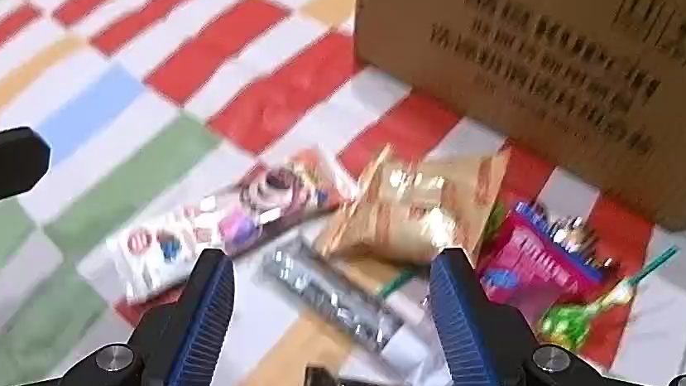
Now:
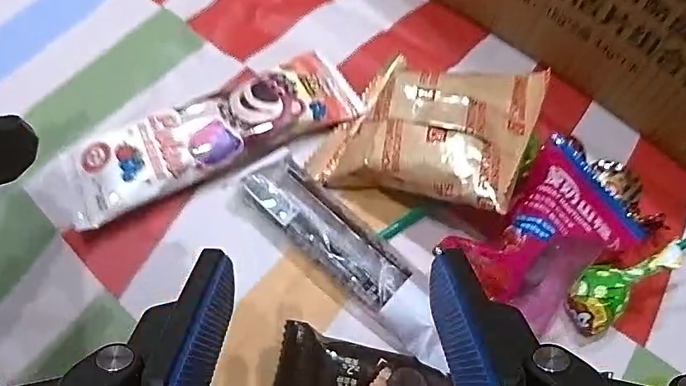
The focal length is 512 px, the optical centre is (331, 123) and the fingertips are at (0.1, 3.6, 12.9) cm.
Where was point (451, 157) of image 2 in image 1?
[429, 229]
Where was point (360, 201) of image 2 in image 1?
[360, 267]
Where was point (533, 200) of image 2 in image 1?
[500, 257]
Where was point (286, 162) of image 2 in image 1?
[298, 240]
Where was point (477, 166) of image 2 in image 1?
[451, 234]
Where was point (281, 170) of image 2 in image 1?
[295, 246]
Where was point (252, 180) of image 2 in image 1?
[271, 256]
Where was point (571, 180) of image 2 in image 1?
[533, 238]
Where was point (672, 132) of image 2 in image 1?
[626, 187]
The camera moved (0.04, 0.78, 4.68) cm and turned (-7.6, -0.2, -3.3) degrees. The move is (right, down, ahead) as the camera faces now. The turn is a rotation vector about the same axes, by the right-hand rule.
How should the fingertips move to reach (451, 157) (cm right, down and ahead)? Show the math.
Match in image 1: (429, 229)
Lens distortion: small
Corrected for the turn = (429, 229) rotated by (7.6, 0.2, 3.3) degrees = (425, 165)
Disparity in x = 425 − 451 = -26 px
Pixels from centre = 425 − 331 = 94 px
Depth = (focal length × move right − pixels from centre × move ahead) ÷ disparity = (512 × 0.04 − 94 × 4.68) ÷ (-26) = (20.48 − 439.92) ÷ (-26) = -419.44 ÷ (-26) = 16.1 cm
Right of the camera = (x − centre x) × depth ÷ focal length = (451 − 331) × 16.1 ÷ 512 = 3.8 cm
Down from the camera = (y − centre y) × depth ÷ focal length = (157 − 123) × 16.1 ÷ 512 = 1.1 cm
From the fingertips = (right, down, depth) − fingertips = (3.8, 1.1, 16.1) − (0.1, 3.6, 12.9) = (3.7, -2.5, 3.2) cm
Between the fingers? no
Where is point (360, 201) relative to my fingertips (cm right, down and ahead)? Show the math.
Match in image 1: (360, 267)
Lens distortion: small
Corrected for the turn = (360, 267) rotated by (7.6, 0.2, 3.3) degrees = (355, 197)
Disparity in x = 355 − 360 = -5 px, too small to triangulate
Depth by eye ≈ 20.0 cm
Right of the camera = (x − centre x) × depth ÷ focal length = (360 − 331) × 20.0 ÷ 512 = 1.1 cm
Down from the camera = (y − centre y) × depth ÷ focal length = (201 − 123) × 20.0 ÷ 512 = 3.0 cm
From the fingertips = (right, down, depth) − fingertips = (1.1, 3.0, 20.0) − (0.1, 3.6, 12.9) = (1.0, -0.6, 7.1) cm
Between the fingers? no
